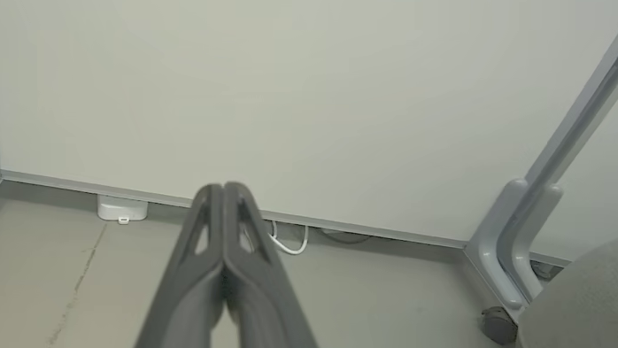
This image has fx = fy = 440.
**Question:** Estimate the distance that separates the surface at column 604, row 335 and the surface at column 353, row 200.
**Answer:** Approx. 16 in.

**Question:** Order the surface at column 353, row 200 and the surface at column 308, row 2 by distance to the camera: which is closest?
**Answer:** The surface at column 308, row 2.

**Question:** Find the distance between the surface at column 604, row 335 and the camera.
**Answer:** Approx. 22 in.

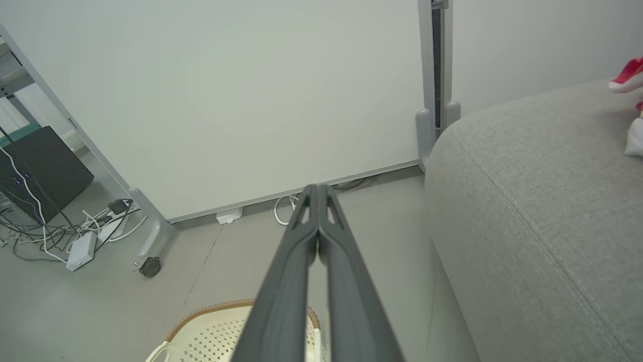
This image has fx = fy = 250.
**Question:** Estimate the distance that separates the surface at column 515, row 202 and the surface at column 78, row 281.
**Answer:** Approx. 53 in.

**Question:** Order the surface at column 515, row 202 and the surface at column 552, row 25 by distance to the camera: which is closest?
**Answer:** The surface at column 515, row 202.

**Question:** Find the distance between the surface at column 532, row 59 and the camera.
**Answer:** Approx. 23 in.

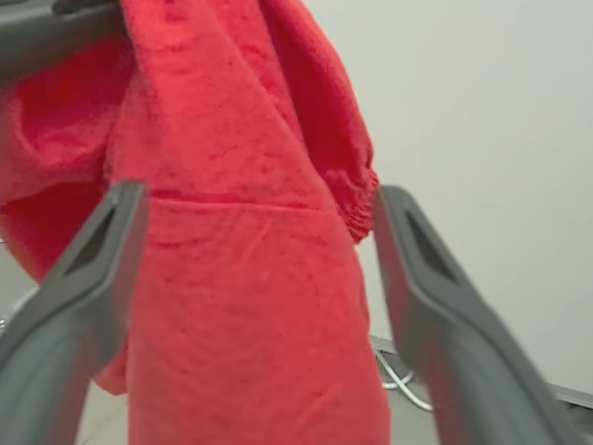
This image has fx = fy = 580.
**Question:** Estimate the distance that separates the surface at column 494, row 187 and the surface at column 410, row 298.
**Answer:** Approx. 23 in.

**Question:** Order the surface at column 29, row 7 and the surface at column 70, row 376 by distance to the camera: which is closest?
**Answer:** The surface at column 70, row 376.

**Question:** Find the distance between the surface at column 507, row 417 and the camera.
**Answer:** Approx. 3 in.

